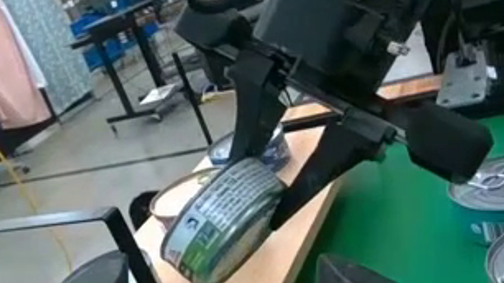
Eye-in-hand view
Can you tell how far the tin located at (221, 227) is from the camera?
286mm.
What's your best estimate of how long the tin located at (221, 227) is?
77mm.
